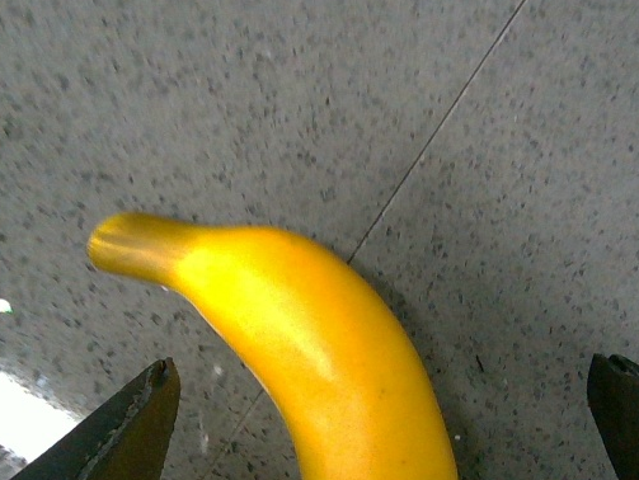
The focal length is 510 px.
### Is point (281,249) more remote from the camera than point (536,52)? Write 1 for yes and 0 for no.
0

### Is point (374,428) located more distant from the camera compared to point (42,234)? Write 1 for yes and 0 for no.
0

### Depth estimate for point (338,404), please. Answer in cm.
about 10.8 centimeters

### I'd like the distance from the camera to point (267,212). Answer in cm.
about 15.2 centimeters

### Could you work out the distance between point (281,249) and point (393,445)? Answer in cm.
about 5.1 centimeters

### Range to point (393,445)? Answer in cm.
about 10.7 centimeters

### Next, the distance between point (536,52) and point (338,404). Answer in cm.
about 14.4 centimeters

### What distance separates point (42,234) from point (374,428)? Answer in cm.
about 10.5 centimeters

